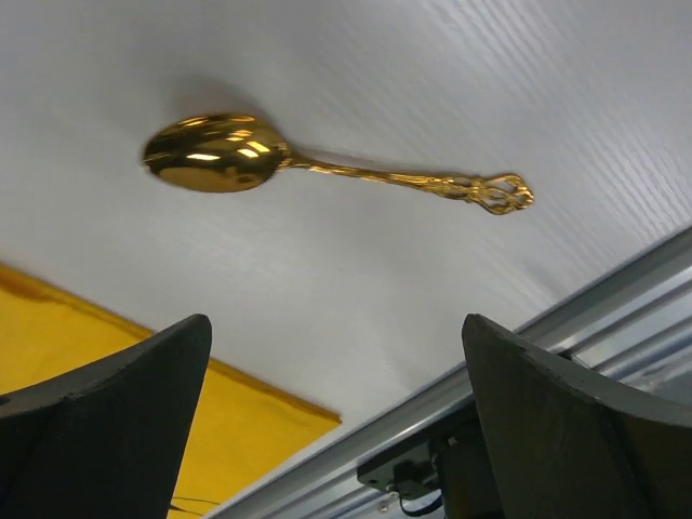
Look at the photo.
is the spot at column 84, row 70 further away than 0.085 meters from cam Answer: yes
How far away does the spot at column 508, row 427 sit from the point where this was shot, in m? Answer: 0.110 meters
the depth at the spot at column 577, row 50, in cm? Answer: 15.7 centimeters
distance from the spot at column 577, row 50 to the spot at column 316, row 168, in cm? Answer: 10.9 centimeters
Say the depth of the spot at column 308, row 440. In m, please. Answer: 0.321 meters
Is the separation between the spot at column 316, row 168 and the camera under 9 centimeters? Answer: no
